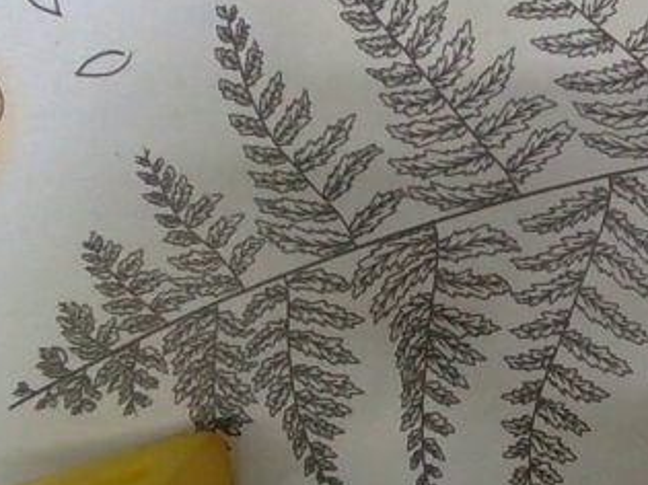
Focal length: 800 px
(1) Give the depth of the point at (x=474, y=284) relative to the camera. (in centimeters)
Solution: 9.9 cm.
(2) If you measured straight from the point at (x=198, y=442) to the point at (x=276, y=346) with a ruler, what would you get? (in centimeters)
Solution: 1.5 cm.
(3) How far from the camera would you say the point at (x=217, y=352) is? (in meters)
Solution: 0.103 m.
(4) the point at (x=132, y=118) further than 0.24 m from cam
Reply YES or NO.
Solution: NO.
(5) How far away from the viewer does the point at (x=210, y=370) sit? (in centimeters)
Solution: 10.3 cm.
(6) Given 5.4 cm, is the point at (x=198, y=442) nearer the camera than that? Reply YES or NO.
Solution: NO.
